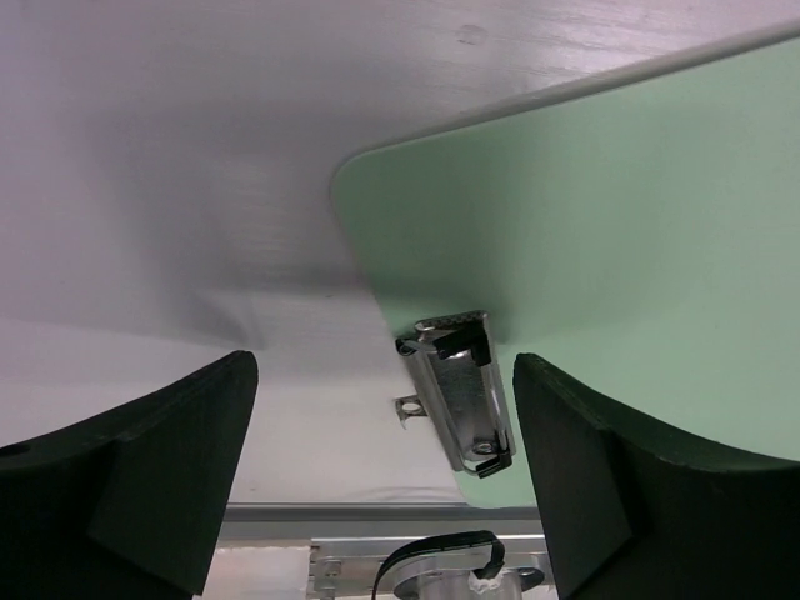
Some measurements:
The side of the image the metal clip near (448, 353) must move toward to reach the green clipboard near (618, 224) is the right.
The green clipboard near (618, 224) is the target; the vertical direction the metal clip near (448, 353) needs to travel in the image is up.
